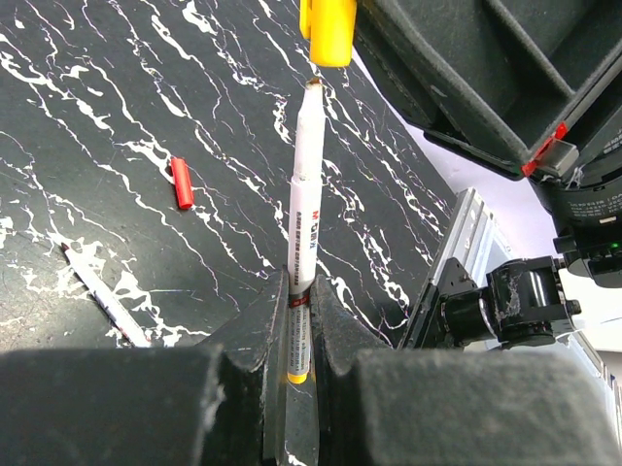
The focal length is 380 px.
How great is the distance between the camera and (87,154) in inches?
11.17

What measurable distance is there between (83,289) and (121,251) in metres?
0.037

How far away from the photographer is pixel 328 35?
9.4cm

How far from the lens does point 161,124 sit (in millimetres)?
333

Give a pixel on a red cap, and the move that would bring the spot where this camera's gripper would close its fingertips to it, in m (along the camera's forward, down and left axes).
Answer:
(183,182), offset (0.165, -0.063, 0.098)

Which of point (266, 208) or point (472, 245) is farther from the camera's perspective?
point (472, 245)

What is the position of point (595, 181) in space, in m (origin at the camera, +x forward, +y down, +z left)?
(0.173, -0.025, -0.134)

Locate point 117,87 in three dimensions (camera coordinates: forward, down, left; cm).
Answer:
(31.9, -12.5, 15.8)

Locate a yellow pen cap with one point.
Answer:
(328, 29)

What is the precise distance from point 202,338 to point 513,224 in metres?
0.610

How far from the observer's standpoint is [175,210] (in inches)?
12.30

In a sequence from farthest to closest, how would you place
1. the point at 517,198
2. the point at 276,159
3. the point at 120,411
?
1. the point at 517,198
2. the point at 276,159
3. the point at 120,411

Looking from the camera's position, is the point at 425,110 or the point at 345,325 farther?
the point at 425,110

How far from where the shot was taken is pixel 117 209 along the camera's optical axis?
28.3 cm

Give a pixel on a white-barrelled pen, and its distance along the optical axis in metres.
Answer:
[302, 204], 0.122 metres

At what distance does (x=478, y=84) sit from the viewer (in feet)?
0.373

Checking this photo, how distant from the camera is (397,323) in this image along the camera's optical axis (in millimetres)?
432

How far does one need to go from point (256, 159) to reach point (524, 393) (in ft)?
1.226

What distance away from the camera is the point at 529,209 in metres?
0.655

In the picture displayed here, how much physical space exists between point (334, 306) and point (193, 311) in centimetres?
20.9
